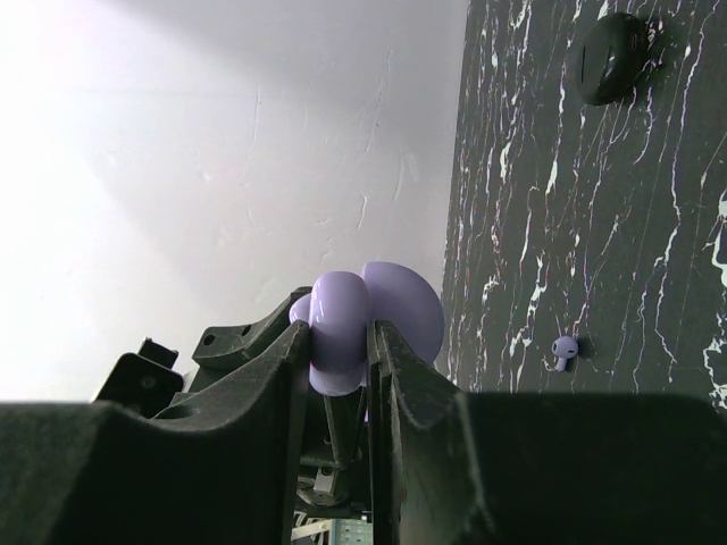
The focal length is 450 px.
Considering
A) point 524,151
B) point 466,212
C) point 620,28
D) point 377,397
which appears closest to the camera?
point 377,397

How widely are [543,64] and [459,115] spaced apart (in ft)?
1.047

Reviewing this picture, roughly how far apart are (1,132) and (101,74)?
193 millimetres

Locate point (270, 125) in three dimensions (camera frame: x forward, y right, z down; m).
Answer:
(0.725, -0.152, -0.246)

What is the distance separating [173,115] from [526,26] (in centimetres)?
55.1

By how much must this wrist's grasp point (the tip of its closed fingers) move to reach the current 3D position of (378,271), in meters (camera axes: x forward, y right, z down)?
(0.015, 0.013, -0.019)

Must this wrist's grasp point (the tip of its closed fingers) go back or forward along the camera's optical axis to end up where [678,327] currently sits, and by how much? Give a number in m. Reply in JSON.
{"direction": "forward", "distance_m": 0.059}

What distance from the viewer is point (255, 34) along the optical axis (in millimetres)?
690

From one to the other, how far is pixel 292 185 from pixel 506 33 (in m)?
0.401

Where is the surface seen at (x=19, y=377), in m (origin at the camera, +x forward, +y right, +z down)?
(0.826, -0.644, 0.189)

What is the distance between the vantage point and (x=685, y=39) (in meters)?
0.213

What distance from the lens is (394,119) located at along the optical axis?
28.51 inches

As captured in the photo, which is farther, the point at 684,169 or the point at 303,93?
the point at 303,93

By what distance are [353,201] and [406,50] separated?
0.820 feet

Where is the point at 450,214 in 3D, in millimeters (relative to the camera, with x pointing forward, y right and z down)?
(725, 140, -102)

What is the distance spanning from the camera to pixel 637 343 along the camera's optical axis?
0.779ft

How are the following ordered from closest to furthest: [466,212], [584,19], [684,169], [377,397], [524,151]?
[377,397] < [684,169] < [584,19] < [524,151] < [466,212]

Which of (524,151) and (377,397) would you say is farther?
(524,151)

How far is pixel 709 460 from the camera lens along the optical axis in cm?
3.2

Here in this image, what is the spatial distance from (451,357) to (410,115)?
39.0cm

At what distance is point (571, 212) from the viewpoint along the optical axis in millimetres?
318

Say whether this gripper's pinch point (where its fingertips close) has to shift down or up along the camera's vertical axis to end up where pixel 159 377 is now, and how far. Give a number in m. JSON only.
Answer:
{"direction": "down", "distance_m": 0.044}

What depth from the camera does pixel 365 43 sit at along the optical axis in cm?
69.4

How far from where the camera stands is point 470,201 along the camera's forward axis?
1.958ft

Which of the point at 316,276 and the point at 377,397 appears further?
the point at 316,276

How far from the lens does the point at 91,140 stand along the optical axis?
724mm

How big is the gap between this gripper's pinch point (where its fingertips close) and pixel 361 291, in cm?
1.4
